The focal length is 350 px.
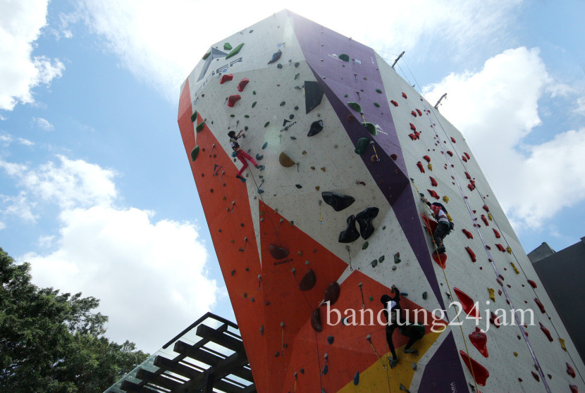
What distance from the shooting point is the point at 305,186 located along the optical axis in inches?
248

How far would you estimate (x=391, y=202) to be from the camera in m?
5.75

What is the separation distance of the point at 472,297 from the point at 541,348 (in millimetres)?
2320

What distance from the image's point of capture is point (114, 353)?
52.6 ft

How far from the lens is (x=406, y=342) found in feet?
14.4

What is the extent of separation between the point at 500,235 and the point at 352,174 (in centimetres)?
495

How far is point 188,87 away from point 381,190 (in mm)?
6356

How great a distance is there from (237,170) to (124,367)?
14846 millimetres

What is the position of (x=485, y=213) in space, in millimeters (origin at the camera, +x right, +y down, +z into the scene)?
(4855, 416, 8867)

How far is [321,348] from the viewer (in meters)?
5.32

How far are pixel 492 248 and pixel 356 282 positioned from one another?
3.81 meters

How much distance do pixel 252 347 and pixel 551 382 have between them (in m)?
4.80

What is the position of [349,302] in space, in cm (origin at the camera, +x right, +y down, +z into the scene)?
(87, 161, 536)

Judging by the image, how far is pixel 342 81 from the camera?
7.10 m

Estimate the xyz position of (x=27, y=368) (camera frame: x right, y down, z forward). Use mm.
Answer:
(-8495, 5517, 11312)

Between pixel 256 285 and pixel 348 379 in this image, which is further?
pixel 256 285

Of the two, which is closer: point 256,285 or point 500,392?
point 500,392

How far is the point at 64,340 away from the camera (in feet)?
41.0

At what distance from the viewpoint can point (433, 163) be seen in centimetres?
759

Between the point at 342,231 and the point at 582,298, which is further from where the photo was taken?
the point at 582,298

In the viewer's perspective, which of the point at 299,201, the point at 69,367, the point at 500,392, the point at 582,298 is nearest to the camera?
the point at 500,392

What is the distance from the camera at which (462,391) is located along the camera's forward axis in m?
3.79

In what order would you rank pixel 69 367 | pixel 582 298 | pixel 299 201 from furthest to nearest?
pixel 69 367
pixel 582 298
pixel 299 201
